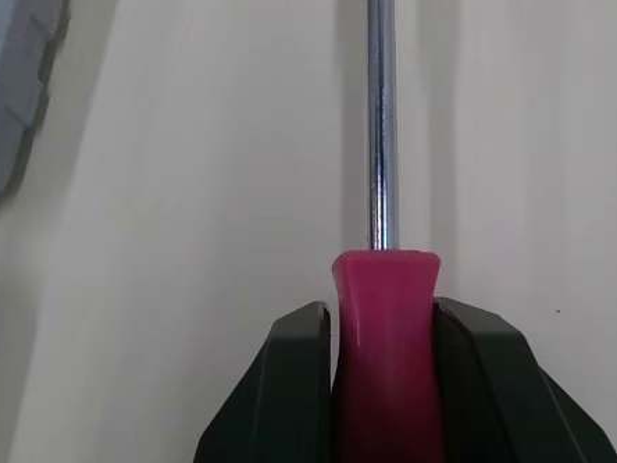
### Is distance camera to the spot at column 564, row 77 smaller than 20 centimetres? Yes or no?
Yes.

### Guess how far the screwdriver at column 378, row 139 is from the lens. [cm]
11.0 centimetres.

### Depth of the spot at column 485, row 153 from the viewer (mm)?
126 millimetres.

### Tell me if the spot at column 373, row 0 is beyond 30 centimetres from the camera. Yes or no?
No.

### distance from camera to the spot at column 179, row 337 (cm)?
12.4 centimetres.

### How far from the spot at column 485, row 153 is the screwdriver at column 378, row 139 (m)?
0.031 metres.

